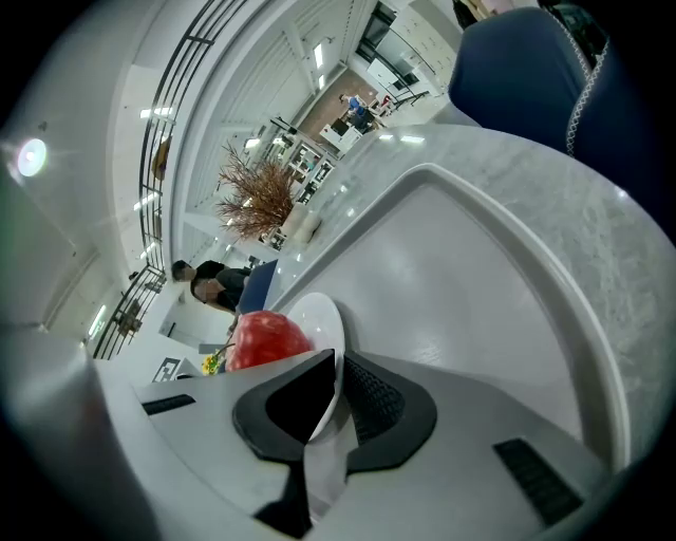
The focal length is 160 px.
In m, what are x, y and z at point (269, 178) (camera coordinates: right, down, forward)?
(-0.163, -0.218, 0.322)

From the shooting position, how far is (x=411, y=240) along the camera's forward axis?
5.43 inches

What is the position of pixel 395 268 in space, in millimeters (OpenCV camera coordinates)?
(50, -3, 140)

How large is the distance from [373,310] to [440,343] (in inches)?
2.61

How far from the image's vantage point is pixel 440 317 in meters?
0.090

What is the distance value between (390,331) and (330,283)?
120mm

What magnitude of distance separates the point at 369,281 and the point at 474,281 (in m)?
0.096

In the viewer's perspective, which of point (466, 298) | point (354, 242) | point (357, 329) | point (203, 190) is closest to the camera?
point (466, 298)

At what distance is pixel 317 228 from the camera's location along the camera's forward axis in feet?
1.372

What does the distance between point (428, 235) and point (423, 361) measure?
99mm

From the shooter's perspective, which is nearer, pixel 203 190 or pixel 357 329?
pixel 357 329

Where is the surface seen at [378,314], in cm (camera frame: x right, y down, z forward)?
(3.3, 3.6, 13.3)

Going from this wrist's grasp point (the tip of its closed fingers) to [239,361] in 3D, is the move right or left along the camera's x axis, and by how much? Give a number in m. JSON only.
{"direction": "left", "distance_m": 0.080}

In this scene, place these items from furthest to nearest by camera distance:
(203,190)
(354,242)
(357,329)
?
(203,190)
(354,242)
(357,329)

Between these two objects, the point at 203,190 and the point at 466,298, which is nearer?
the point at 466,298

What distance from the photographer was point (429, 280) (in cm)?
10.8

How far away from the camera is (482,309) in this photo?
0.234 feet

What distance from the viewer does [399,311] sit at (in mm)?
118

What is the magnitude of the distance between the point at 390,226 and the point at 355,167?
35.5 centimetres

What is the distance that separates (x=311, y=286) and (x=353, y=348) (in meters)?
0.146

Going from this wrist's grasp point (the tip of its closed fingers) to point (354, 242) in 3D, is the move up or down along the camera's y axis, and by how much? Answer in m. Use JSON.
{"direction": "up", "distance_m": 0.094}

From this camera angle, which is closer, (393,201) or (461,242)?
(461,242)

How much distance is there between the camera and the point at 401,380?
0.204ft

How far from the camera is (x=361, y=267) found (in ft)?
0.591

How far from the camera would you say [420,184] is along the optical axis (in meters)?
0.150

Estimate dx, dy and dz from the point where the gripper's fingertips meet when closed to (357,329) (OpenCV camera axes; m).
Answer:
(0.023, 0.000, 0.038)

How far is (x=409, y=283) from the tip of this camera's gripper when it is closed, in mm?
77
